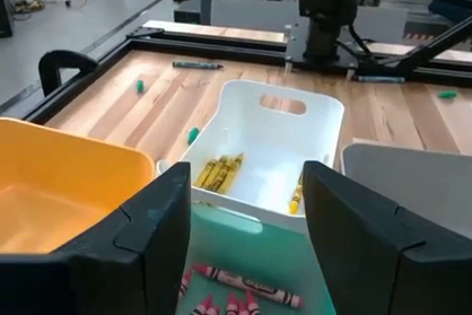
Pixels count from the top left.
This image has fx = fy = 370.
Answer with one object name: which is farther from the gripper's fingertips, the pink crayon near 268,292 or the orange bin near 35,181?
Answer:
the orange bin
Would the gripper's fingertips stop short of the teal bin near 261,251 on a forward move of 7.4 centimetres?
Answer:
yes
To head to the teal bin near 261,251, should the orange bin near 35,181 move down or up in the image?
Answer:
down
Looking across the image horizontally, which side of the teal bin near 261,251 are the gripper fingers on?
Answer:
left
